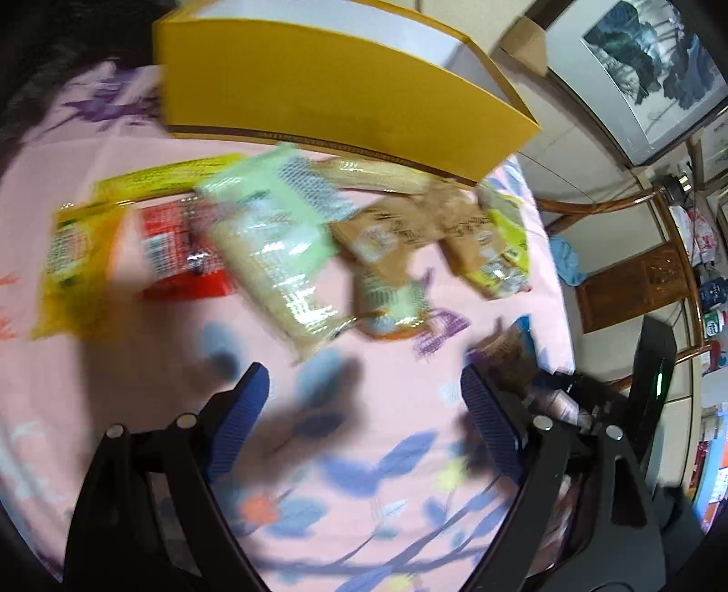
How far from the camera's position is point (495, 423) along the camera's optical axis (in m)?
0.081

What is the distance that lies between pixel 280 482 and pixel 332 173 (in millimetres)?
222

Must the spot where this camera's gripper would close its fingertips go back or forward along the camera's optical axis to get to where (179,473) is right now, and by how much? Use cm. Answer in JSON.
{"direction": "back", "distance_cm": 8.2}

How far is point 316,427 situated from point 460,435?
0.378ft

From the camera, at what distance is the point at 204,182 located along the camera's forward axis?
0.543ft

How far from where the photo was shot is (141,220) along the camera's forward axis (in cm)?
15.5

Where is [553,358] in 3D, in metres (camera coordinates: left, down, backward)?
(-0.216, 0.075, -0.259)

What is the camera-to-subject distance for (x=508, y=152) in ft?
0.748

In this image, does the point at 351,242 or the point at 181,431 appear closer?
the point at 181,431

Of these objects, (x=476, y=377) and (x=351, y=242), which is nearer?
(x=476, y=377)

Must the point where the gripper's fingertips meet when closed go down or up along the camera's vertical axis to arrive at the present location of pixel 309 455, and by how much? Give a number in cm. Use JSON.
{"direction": "down", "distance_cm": 6.7}

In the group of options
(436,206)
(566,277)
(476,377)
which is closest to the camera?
(476,377)

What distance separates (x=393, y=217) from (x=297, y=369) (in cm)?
12.4

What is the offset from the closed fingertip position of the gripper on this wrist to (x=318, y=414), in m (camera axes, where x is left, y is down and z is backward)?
(0.028, 0.042, -0.033)

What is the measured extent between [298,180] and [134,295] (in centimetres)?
14.4

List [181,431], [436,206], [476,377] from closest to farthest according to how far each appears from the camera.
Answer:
1. [181,431]
2. [476,377]
3. [436,206]

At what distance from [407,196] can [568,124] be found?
578 millimetres

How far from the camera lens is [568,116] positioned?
0.417 meters

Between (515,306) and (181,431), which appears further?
(515,306)

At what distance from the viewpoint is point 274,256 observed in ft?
0.538

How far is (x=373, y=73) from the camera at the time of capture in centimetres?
15.3

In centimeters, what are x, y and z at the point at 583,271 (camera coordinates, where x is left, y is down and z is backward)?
(-79.7, -7.7, -78.2)

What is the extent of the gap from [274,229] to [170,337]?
98mm

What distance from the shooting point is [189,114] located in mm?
163

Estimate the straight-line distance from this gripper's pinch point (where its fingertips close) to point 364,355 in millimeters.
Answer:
58

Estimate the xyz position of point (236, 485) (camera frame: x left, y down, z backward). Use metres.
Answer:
(0.077, 0.118, -0.130)

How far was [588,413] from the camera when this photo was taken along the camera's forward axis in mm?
127
